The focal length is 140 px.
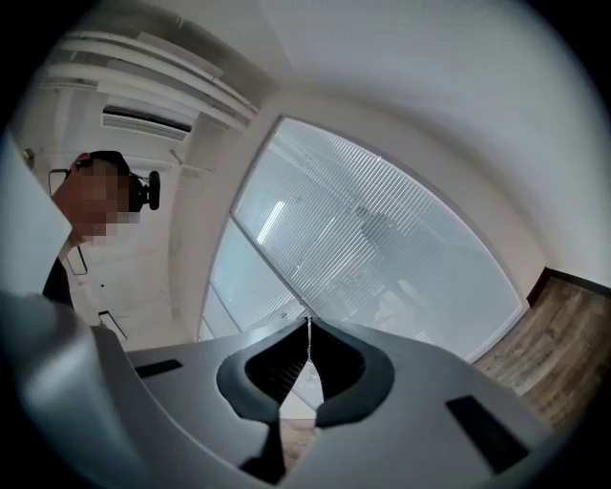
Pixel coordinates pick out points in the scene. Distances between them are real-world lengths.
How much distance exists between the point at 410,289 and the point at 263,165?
126.9 cm

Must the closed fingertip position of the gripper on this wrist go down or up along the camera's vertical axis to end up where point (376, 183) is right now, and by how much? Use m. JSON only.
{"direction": "up", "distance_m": 0.361}

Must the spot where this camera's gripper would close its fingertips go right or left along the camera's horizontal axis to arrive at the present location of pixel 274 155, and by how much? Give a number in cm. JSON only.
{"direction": "left", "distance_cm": 24.4}

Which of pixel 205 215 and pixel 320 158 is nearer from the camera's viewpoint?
pixel 320 158

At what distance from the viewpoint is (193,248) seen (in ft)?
5.369

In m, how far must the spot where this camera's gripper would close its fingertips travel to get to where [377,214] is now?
0.714

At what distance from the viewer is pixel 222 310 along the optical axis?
1506mm

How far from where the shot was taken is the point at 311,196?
852 mm

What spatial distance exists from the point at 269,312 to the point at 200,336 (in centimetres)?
238.6

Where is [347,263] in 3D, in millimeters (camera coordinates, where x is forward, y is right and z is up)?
(785, 222, -110)

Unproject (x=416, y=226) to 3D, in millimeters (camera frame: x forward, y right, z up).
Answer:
(602, 526, 81)

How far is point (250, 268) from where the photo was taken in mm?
1166

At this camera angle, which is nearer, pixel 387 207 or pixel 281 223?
pixel 387 207

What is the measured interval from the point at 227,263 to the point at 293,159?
113.4 centimetres

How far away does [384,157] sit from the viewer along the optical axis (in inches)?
24.82

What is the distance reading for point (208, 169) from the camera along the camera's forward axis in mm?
1338

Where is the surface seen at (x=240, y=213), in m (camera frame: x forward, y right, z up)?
(1.178, -0.596, 0.263)

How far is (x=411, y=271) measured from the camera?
626 mm

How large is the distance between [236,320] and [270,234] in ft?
3.650

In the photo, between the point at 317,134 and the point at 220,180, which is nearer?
the point at 317,134

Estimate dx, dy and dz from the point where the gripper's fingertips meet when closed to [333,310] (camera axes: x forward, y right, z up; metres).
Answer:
(0.742, 0.166, -0.370)

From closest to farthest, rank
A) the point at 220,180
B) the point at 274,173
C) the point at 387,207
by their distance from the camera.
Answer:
the point at 387,207 → the point at 274,173 → the point at 220,180

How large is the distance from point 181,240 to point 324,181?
2.258 metres

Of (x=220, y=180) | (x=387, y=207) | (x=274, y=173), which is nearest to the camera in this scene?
(x=387, y=207)

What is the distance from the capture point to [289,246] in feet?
3.149

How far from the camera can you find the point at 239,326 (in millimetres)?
1377

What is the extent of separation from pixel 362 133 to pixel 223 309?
2089mm
